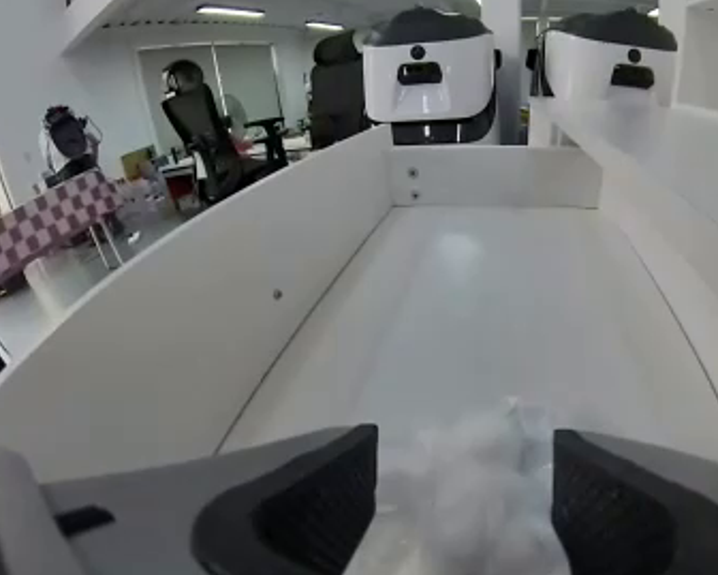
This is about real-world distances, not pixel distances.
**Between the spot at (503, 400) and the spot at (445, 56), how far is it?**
1.22 meters.

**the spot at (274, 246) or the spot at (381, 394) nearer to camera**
The spot at (381, 394).

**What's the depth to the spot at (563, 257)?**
0.26 meters.

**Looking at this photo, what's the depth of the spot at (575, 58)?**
0.80 meters.

